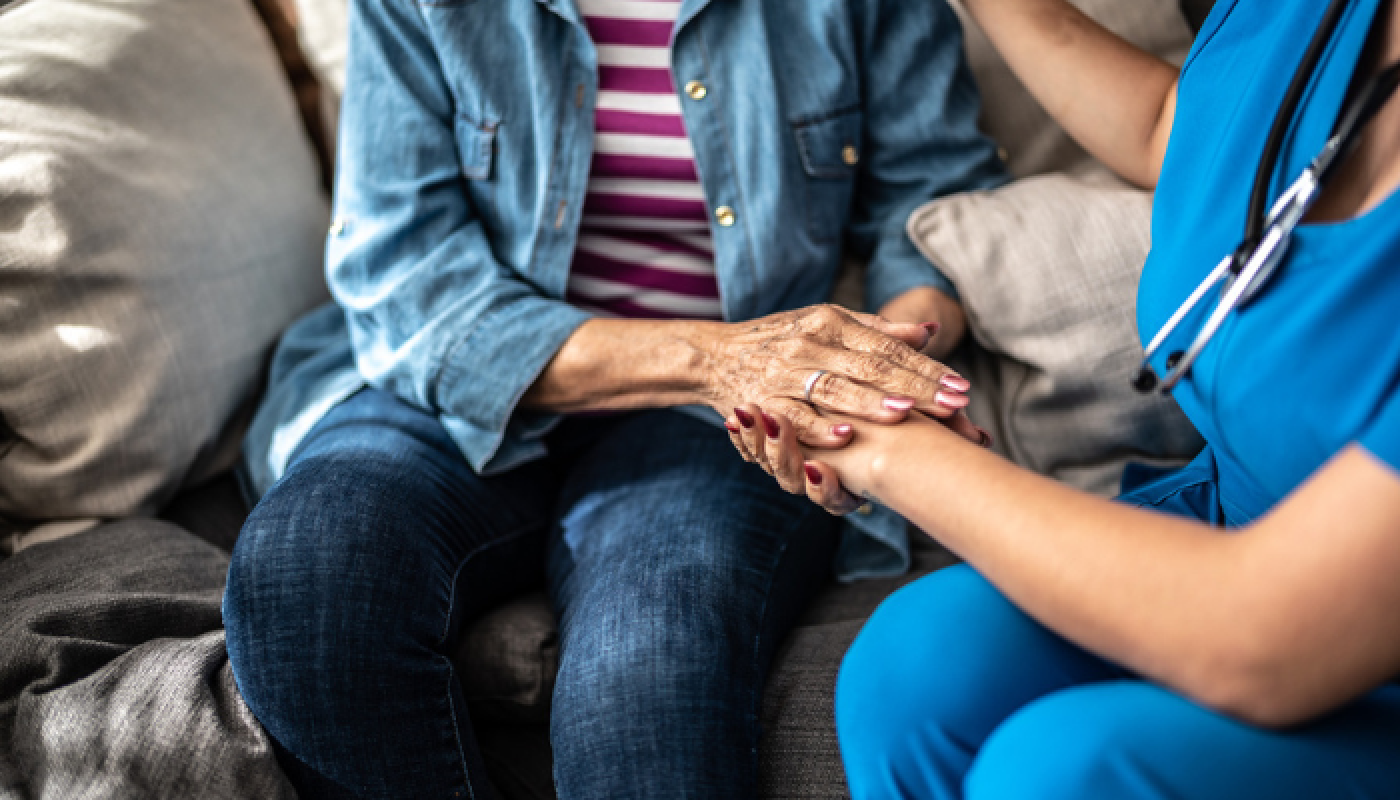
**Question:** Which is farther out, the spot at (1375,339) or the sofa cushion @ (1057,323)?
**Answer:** The sofa cushion @ (1057,323).

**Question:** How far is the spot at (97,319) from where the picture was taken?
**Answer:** 986 millimetres.

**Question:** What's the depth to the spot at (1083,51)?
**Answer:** 954 millimetres.

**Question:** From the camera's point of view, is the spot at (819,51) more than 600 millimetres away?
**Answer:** Yes.

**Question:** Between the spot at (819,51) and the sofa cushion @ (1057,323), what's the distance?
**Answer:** 270 millimetres.

